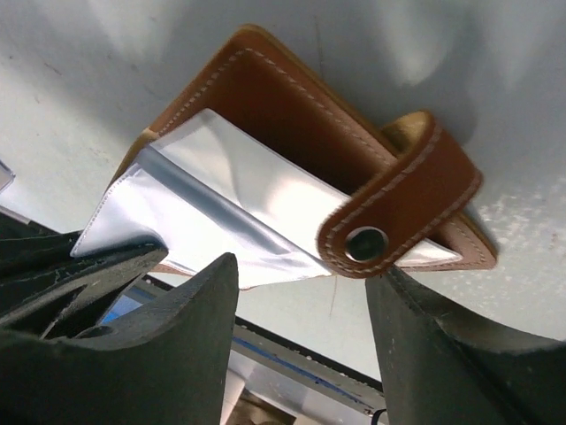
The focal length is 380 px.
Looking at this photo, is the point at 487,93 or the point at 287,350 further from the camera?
the point at 287,350

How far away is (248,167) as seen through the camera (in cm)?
11.9

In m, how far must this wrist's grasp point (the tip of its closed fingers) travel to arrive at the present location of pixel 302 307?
0.103

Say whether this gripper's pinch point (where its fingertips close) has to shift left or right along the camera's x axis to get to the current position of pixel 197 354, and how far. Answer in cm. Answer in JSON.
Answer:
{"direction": "left", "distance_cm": 2.7}

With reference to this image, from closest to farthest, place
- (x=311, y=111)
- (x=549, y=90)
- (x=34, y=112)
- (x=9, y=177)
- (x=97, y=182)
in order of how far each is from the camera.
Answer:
(x=549, y=90)
(x=311, y=111)
(x=34, y=112)
(x=97, y=182)
(x=9, y=177)

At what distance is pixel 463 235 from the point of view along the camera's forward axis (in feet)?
0.368

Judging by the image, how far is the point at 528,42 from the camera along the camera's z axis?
68 millimetres

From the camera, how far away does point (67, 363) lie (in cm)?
4.7

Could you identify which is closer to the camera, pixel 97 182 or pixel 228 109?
pixel 228 109

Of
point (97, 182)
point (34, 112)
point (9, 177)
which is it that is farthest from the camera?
point (9, 177)

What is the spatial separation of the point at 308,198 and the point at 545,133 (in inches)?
2.54

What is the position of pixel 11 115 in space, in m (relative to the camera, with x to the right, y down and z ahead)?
(-0.148, -0.053, 0.214)

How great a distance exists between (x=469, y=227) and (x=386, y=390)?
5.3 centimetres

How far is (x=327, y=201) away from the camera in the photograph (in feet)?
0.379

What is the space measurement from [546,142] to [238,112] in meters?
0.076

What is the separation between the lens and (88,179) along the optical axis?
238mm

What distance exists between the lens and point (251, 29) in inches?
3.49

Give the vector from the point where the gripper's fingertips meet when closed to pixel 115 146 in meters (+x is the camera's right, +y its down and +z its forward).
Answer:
(-0.087, -0.049, 0.035)

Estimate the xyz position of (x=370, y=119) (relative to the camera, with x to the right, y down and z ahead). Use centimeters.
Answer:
(2.3, -2.5, 9.9)

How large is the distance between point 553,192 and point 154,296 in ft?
1.359

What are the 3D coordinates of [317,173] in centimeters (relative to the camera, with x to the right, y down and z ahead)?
(1.0, -1.2, 11.2)

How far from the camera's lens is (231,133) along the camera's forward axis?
0.364 ft

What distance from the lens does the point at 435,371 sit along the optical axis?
2.70 inches

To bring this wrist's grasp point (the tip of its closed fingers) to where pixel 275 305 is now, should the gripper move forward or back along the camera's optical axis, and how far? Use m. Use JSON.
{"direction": "forward", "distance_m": 0.118}

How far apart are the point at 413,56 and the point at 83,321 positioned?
176mm

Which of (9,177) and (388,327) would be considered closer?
(388,327)

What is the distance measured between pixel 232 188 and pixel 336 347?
0.190 m
